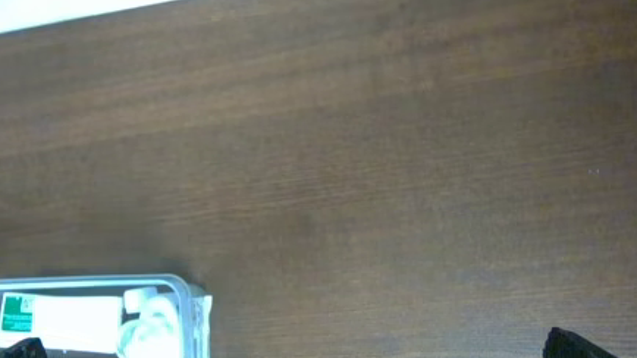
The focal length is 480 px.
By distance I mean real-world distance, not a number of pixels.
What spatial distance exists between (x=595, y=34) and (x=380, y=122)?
22.6cm

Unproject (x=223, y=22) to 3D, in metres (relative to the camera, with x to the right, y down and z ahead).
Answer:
(-0.104, -0.171, 0.516)

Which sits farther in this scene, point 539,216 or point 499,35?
point 499,35

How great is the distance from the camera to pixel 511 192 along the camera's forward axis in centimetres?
46.3

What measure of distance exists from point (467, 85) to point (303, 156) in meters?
0.177

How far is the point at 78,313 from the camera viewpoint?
429 mm

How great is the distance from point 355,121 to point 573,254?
0.234 metres

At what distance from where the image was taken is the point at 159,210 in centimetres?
47.7

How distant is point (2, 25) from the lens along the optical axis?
0.522 metres

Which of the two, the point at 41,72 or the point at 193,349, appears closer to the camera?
the point at 193,349

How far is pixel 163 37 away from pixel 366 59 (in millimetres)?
223

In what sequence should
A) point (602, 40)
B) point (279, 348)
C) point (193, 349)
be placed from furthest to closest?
point (602, 40) → point (279, 348) → point (193, 349)

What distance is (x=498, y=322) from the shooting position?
17.32 inches

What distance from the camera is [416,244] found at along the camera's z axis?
45.7 cm

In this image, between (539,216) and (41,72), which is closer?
(539,216)

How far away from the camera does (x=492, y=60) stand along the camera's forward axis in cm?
49.1

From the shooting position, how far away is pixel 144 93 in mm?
505

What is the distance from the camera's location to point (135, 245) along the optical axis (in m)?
0.470

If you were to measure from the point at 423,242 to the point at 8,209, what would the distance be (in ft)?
1.430

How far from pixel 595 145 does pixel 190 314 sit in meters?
0.398

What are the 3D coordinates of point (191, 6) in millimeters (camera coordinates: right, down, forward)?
(-142, -192, 523)

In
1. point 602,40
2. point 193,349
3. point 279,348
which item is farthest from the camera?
point 602,40

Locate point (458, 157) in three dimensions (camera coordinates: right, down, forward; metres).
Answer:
(0.134, -0.020, 0.473)
